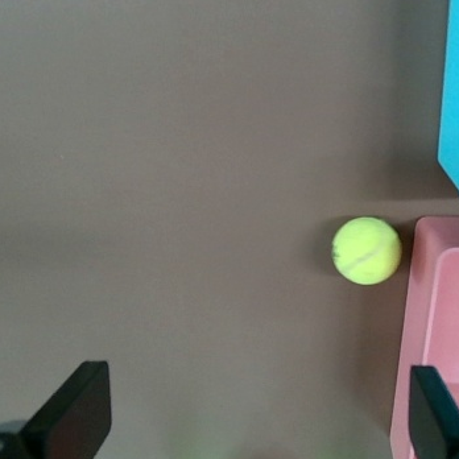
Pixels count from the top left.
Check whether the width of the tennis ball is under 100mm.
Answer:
yes
